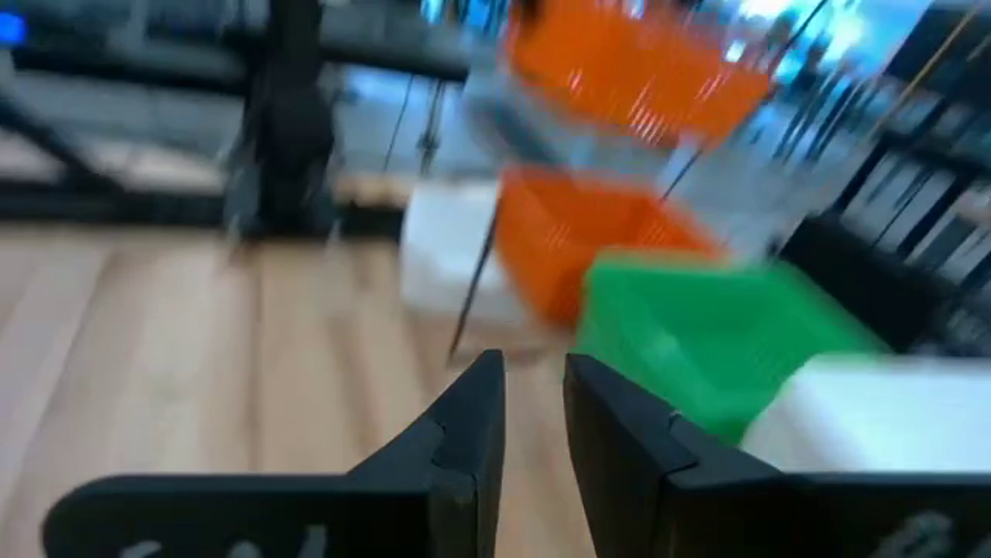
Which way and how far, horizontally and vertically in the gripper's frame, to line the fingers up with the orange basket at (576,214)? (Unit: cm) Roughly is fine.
Right: 6 cm, down: 4 cm
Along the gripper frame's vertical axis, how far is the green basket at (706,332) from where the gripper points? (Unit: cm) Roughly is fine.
Down: 10 cm
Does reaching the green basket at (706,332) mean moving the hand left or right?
Right
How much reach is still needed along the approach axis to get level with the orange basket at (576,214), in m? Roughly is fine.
0.31 m
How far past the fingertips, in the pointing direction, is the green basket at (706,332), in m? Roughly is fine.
0.22 m
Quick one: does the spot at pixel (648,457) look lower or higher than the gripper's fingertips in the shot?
Lower
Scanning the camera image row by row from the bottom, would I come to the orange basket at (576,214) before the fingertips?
No
